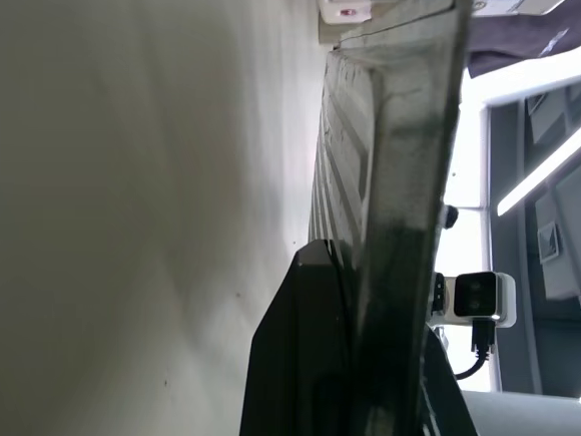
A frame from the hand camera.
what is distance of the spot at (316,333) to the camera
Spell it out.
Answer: six centimetres
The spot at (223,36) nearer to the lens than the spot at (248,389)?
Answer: no
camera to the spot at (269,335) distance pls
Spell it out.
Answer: seven centimetres
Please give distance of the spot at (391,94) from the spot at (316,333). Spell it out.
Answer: four centimetres
